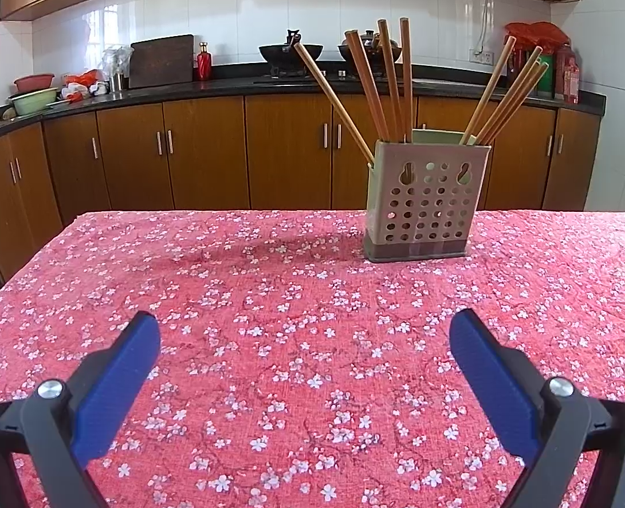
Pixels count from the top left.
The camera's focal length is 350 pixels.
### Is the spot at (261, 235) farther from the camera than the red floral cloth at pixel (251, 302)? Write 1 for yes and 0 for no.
1

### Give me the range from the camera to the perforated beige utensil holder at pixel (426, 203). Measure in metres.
0.379

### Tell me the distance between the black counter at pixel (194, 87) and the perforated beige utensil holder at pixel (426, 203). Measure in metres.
1.463

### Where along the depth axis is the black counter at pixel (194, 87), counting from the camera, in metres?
1.456

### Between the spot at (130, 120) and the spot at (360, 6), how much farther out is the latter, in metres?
0.237

